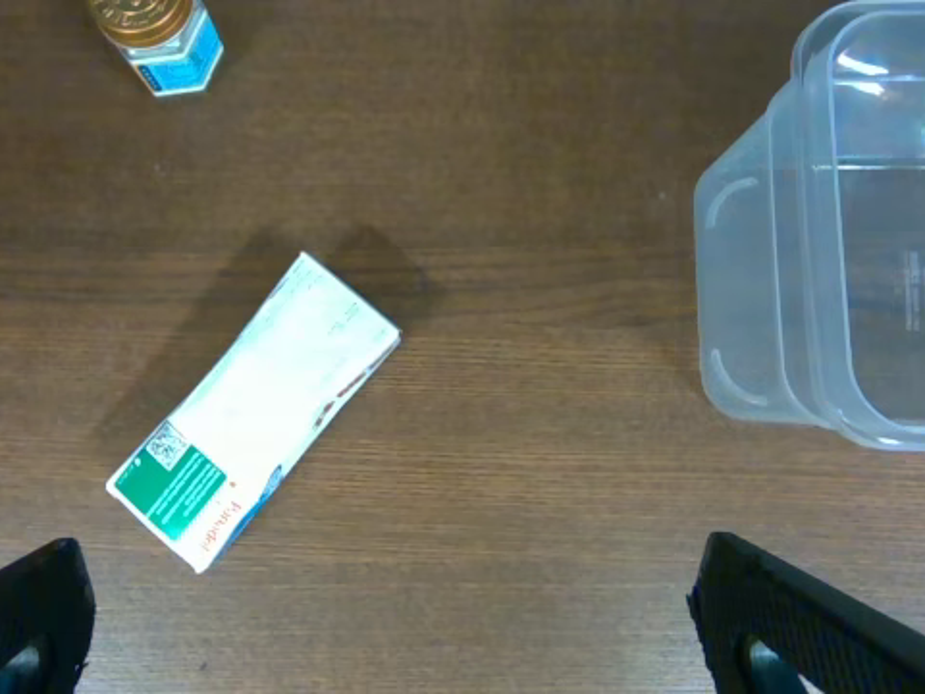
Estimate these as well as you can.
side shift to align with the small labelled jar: left by 9.4 cm
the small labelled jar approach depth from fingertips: 20.9 cm
